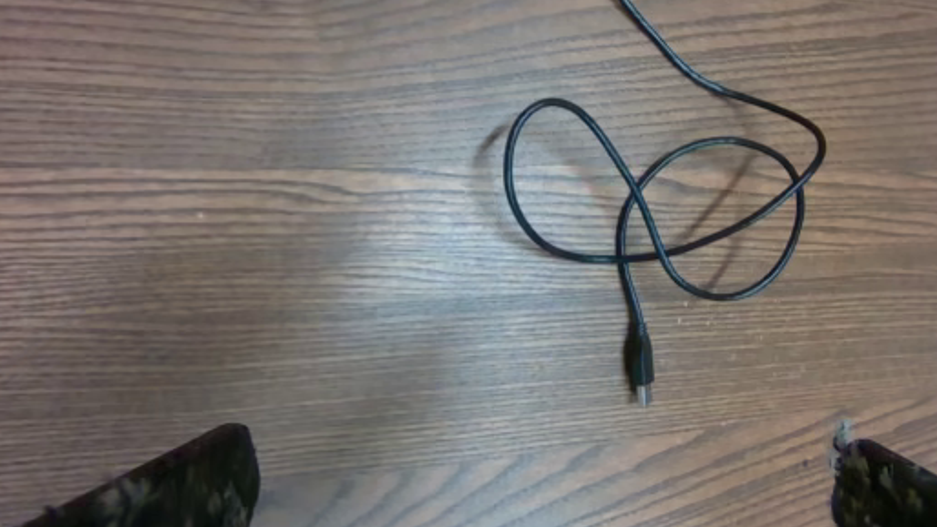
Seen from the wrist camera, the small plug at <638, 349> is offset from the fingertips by 51 millimeters right.
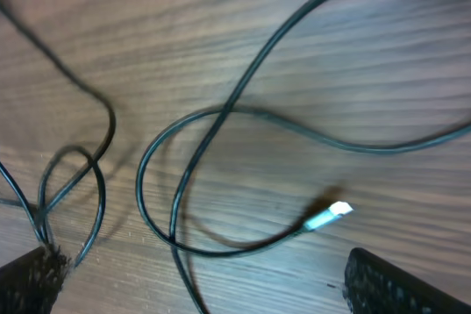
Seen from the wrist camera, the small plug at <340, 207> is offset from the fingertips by 83 millimeters right.
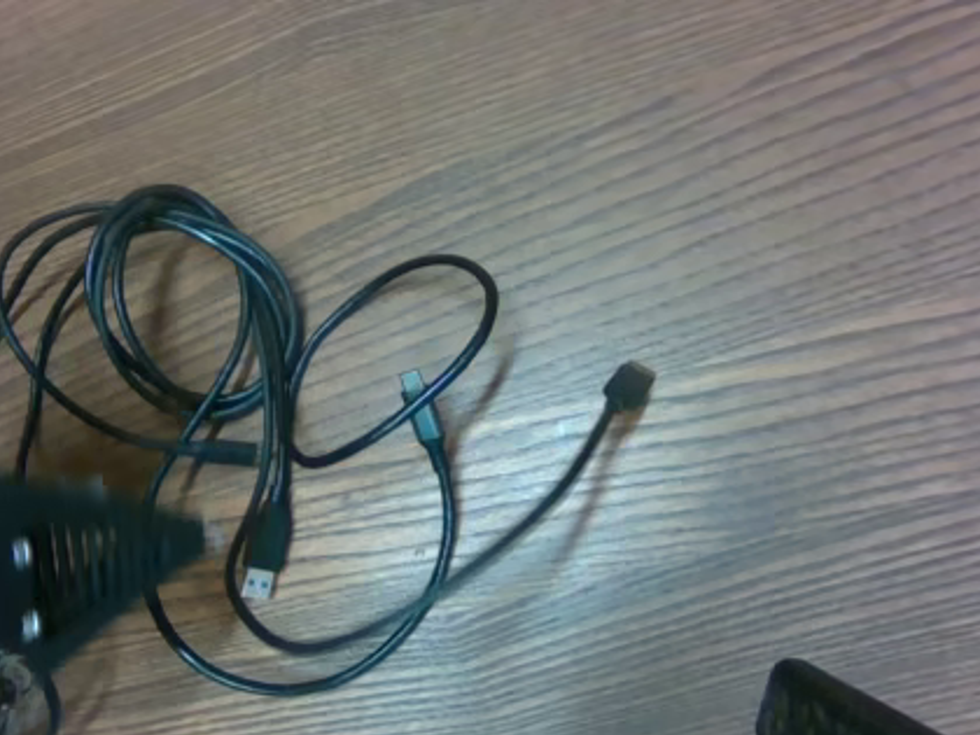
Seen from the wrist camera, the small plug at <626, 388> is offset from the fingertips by 92 millimeters right.
